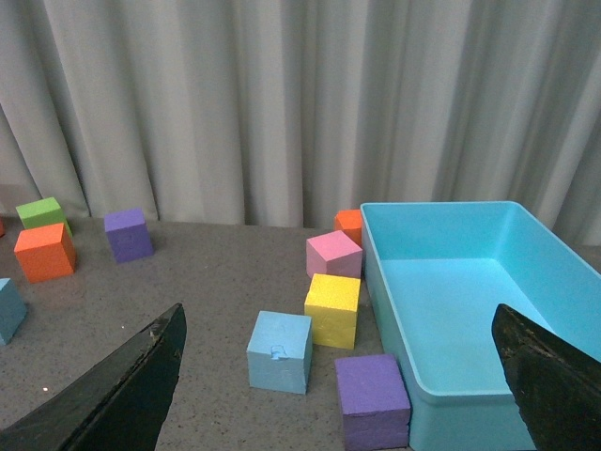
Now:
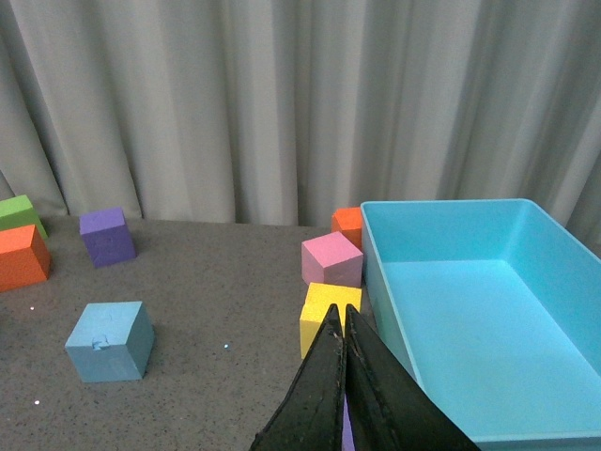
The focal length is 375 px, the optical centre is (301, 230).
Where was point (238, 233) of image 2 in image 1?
[248, 233]
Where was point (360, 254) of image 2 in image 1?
[360, 249]
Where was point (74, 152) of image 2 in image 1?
[99, 158]
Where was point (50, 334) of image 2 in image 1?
[78, 320]
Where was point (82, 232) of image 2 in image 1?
[106, 229]
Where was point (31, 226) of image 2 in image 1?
[60, 225]
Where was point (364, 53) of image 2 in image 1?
[364, 68]
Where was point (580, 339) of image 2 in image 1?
[560, 327]
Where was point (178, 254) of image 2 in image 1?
[193, 251]
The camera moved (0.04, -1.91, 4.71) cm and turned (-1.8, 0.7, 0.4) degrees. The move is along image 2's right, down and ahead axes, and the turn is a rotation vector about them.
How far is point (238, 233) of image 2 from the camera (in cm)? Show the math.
Same point in image 1: (248, 233)
Lens distortion: small
With the camera's turn undone = (248, 233) rotated by (1.8, -0.7, -0.4) degrees = (243, 222)
Shift in y = 222 − 233 = -11 px
Pixels from centre = 222 − 230 = -8 px
Depth = (focal length × move down − pixels from centre × move ahead) / shift = (375 × (-1.91) − (-8) × 4.71) / (-11) = (-716.25 − (-37.68)) / (-11) = -678.57 / (-11) = 61.7 cm
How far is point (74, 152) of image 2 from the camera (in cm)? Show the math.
Same point in image 1: (99, 158)
Lens distortion: small
With the camera's turn undone = (99, 158) rotated by (1.8, -0.7, -0.4) degrees = (91, 147)
Shift in x = 91 − 74 = 17 px
Pixels from centre = 91 − 301 = -210 px
Depth = (focal length × move right − pixels from centre × move ahead) / shift = (375 × 0.04 − (-210) × 4.71) / 17 = (15 − (-989.1)) / 17 = 1004.1 / 17 = 59.1 cm
